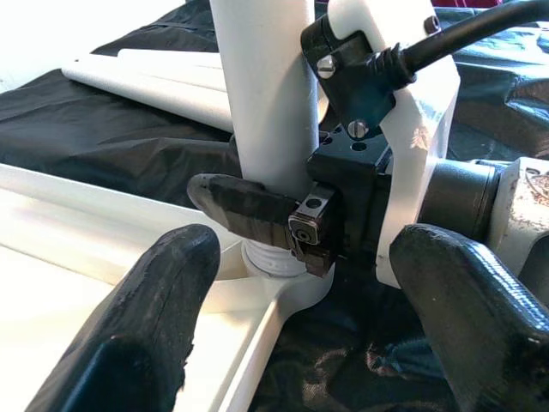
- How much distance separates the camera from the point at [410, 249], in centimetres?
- 9.2 centimetres
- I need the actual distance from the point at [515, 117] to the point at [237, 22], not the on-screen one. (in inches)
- 9.8 inches
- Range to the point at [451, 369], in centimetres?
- 7.4 centimetres
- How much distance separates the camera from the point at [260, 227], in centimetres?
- 15.0 centimetres
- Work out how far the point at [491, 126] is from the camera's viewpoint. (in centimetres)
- 26.9 centimetres
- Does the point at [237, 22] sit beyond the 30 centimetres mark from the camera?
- no
